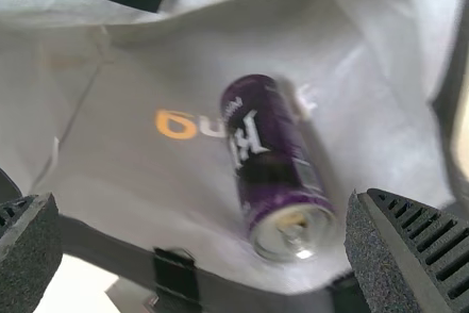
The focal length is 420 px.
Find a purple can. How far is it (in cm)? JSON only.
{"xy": [288, 213], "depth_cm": 25.4}
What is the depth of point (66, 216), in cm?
21.3
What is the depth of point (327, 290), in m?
0.257
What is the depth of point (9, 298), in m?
0.085
